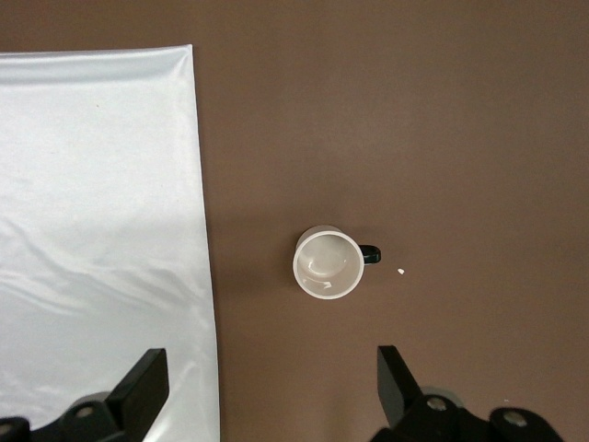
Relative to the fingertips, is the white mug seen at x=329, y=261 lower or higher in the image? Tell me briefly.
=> In the image, the white mug seen at x=329, y=261 appears higher than the fingertips.
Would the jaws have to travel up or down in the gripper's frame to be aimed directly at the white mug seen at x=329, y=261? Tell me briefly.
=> It's down.
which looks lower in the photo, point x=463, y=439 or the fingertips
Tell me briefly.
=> In the photo, point x=463, y=439 appears lower than the fingertips.
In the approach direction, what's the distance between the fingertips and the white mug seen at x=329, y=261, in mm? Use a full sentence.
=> The fingertips would come level with the white mug seen at x=329, y=261 after a forward move of 392 mm.
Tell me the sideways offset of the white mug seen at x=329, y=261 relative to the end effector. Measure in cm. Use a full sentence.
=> Relative to the jaws, the side-to-side position of the white mug seen at x=329, y=261 is 6.6 cm right.
